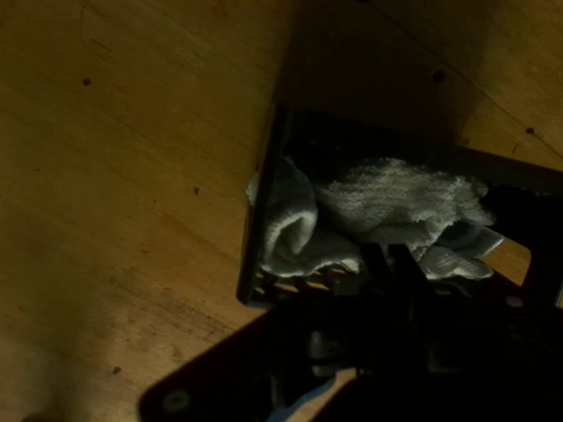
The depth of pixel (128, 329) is 12.3 inches.
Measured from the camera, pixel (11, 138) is 11.0 inches away.
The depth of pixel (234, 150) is 11.3 inches.
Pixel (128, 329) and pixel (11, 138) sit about 5.7 inches from each other.
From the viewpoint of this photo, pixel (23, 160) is 11.1 inches away.
